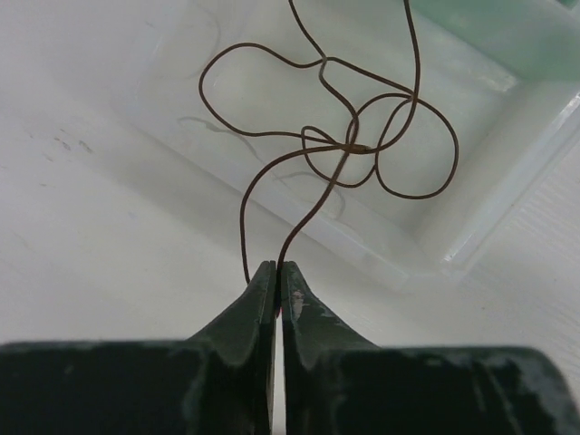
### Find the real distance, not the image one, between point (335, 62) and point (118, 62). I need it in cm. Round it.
I get 13cm.

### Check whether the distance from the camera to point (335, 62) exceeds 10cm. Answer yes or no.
Yes

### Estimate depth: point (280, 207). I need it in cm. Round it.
Approximately 24cm.

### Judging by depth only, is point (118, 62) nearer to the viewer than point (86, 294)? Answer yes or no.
Yes

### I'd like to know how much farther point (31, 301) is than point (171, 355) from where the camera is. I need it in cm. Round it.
Roughly 25cm farther from the camera.

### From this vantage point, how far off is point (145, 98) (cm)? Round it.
About 23cm from the camera.

